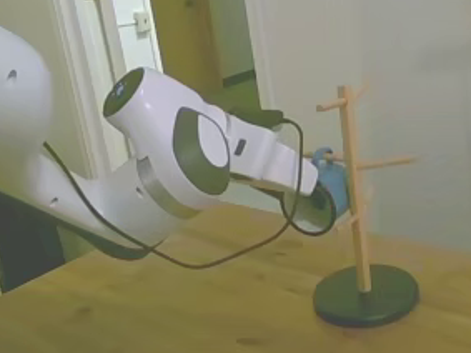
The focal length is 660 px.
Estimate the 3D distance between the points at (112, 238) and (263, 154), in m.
0.20
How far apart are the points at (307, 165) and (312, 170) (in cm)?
1.1
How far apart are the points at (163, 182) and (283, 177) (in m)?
0.17
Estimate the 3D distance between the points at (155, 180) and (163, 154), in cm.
2.9
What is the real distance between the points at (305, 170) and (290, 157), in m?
0.03
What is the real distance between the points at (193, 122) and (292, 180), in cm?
15.5
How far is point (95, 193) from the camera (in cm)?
71.7
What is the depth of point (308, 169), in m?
0.82
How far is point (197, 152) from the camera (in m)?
0.69
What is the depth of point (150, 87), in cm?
71.6
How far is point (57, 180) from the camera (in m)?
0.67
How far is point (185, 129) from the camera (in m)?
0.70
